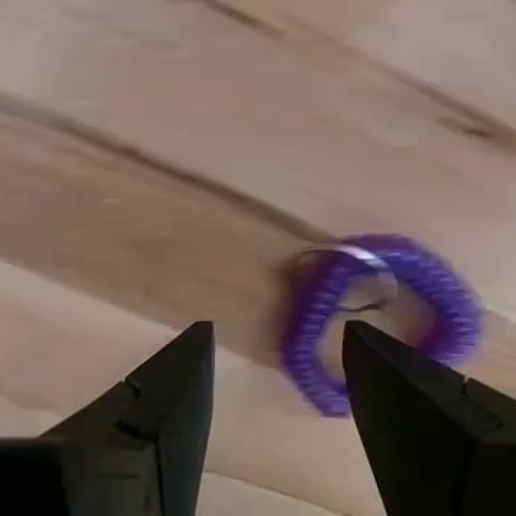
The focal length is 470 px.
If the end effector wanted to touch the purple spring keychain, how should it shift along each of its own axes?
Right 0.8 inches, then up 0.7 inches, then forward 0.2 inches
